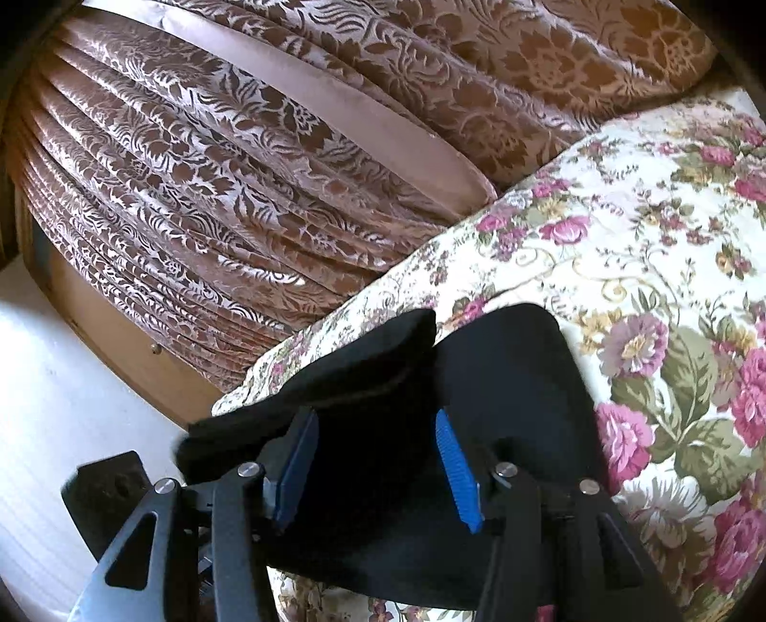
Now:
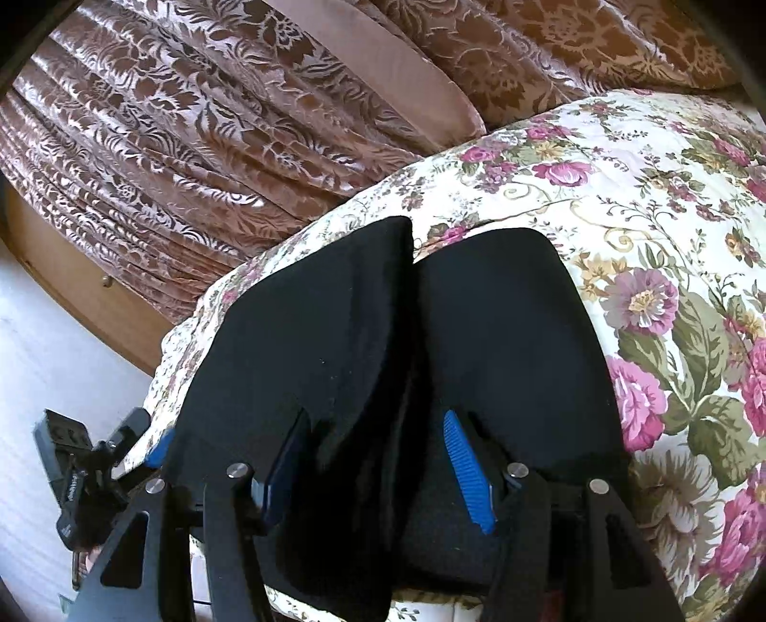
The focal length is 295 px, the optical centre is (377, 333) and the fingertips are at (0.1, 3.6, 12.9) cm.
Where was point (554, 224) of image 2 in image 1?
[558, 286]
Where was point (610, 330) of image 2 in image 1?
[604, 379]
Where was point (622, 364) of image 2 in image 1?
[613, 408]
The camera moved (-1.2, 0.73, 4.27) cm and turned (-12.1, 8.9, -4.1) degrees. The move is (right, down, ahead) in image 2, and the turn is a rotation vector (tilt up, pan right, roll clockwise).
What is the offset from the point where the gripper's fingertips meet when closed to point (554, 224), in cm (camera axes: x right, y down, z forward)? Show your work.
Same point in image 1: (558, 286)
Lens distortion: too large to triangulate
Depth ≈ 20.0 cm
Right of the camera ≈ 14.7 cm
Down from the camera ≈ -9.0 cm
From the fingertips = (right, down, depth) - fingertips = (14.7, -9.0, 20.0) - (0.1, 3.6, 12.9) = (14.6, -12.6, 7.1) cm
Between the fingers? no
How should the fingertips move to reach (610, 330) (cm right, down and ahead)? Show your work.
Same point in image 1: (604, 379)
Lens distortion: significant, but it mostly cancels in the depth
Corrected for the turn = (604, 379) rotated by (12.1, -8.9, 4.1) degrees = (535, 328)
Parallax in x = 535 - 610 = -75 px
Pixels from centre = 535 - 377 = 158 px
Depth = (focal length * move right - pixels from centre * move ahead) / parallax = (295 * (-1.2) - 158 * 4.27) / (-75) = (-354 - 674.66) / (-75) = -1028.66 / (-75) = 13.7 cm
Right of the camera ≈ 14.2 cm
Down from the camera ≈ -0.2 cm
From the fingertips = (right, down, depth) - fingertips = (14.2, -0.2, 13.7) - (0.1, 3.6, 12.9) = (14.1, -3.8, 0.8) cm
Between the fingers? no
